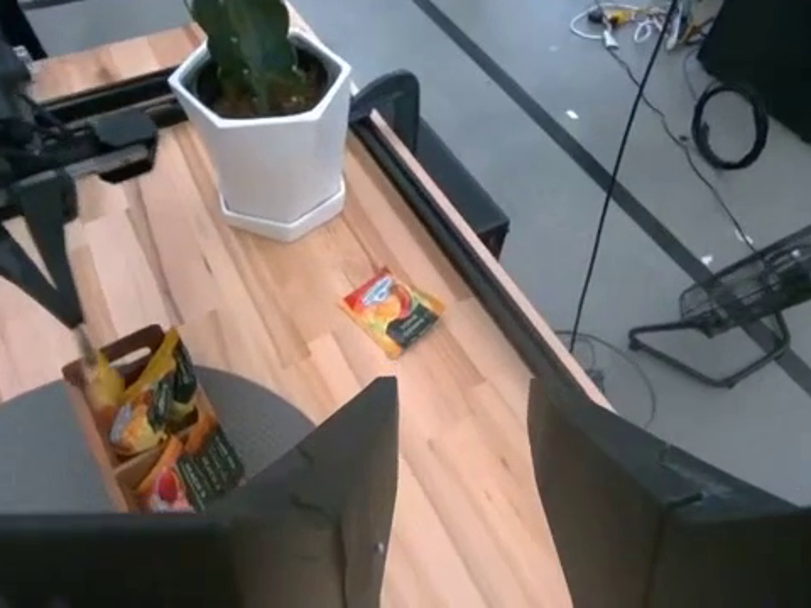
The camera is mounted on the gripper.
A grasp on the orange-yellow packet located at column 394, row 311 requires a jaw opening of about 7.0 cm.
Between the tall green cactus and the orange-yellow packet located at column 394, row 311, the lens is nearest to the tall green cactus.
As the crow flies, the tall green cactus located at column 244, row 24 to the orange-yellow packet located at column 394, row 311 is 24.9 cm.
